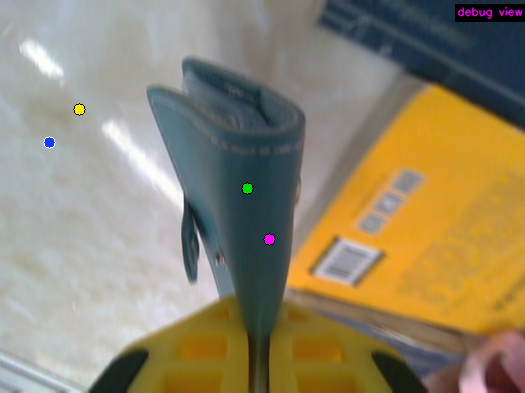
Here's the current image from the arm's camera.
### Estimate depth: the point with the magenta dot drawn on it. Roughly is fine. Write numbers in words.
Sixty-six millimetres

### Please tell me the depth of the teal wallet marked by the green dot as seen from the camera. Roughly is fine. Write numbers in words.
Sixty-two millimetres

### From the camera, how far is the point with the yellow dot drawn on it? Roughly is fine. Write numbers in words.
One hundred fifty millimetres

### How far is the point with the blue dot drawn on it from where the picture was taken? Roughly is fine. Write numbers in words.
One hundred fifty-nine millimetres

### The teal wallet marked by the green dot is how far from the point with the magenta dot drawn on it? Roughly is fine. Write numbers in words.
Twelve millimetres

